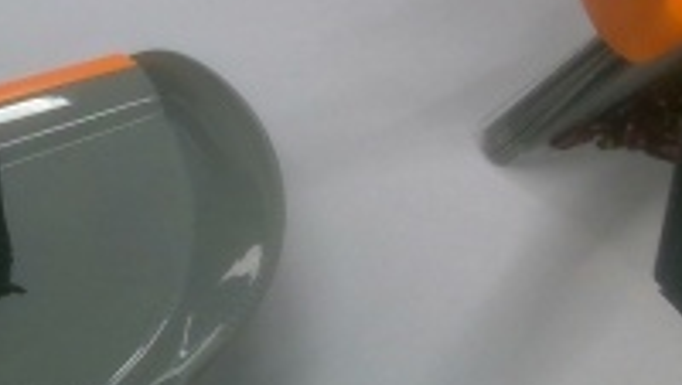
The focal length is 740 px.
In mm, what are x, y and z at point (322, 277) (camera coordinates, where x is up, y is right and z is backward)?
(-24, -6, -215)

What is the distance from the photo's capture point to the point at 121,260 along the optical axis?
0.668 ft

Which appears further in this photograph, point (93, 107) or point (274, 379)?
point (93, 107)

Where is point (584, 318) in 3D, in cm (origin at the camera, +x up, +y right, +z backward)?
(-3.5, 6.8, -22.3)

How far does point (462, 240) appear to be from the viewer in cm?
23.6

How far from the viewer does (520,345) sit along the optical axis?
0.692 ft

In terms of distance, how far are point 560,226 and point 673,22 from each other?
0.235 feet

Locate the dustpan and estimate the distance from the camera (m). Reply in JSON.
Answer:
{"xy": [100, 209], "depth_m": 0.214}

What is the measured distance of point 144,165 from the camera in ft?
0.760

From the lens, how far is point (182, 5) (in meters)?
0.309

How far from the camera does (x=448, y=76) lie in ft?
0.995

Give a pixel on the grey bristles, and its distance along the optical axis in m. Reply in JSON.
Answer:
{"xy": [577, 86], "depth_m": 0.262}

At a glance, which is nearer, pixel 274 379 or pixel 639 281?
pixel 274 379

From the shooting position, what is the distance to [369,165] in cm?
25.4

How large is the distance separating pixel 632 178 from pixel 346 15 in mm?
135

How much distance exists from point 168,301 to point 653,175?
180 millimetres

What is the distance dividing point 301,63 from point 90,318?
142 mm

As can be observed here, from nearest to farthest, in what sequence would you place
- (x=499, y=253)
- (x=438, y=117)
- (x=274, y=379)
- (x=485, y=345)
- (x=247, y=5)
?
1. (x=274, y=379)
2. (x=485, y=345)
3. (x=499, y=253)
4. (x=438, y=117)
5. (x=247, y=5)

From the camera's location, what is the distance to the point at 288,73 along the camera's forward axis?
0.285 metres
